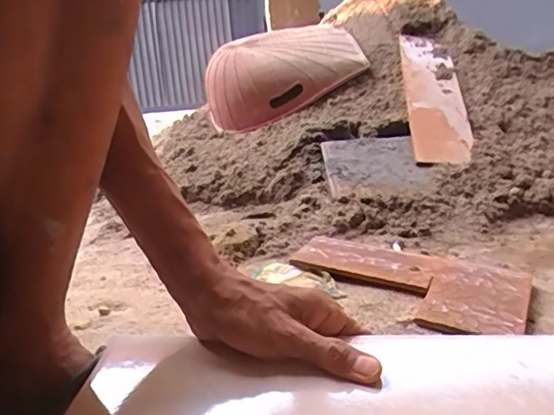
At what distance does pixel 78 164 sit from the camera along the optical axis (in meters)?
0.324

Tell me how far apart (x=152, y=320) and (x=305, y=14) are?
6.165 feet

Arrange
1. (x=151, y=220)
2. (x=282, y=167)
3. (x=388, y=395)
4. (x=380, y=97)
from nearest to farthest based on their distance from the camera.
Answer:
(x=388, y=395), (x=151, y=220), (x=282, y=167), (x=380, y=97)

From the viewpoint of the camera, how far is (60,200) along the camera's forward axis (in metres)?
0.335

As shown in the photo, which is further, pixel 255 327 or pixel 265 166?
pixel 265 166

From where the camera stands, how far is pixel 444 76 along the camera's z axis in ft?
3.888

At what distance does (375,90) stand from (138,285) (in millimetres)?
690

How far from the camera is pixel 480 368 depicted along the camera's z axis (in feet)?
1.208

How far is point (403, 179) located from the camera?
0.943 m

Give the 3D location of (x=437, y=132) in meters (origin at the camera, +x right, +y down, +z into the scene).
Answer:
(0.304, -0.144, 1.017)

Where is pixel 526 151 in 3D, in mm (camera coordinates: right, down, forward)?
(464, -105, 992)

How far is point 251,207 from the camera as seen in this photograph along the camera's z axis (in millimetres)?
1027

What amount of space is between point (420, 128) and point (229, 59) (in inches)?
19.72

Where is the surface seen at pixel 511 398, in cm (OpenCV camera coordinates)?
(15.0, 12.3, 34.3)

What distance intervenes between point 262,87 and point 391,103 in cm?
28.7

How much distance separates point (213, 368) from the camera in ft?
1.266

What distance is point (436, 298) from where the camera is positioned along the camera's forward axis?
62.6 cm

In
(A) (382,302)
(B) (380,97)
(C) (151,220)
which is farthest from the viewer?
(B) (380,97)

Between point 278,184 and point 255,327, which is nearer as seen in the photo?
point 255,327

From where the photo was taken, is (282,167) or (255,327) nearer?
(255,327)

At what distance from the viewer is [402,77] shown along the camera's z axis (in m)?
1.154

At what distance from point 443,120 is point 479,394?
77.5 cm

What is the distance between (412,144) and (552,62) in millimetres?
456
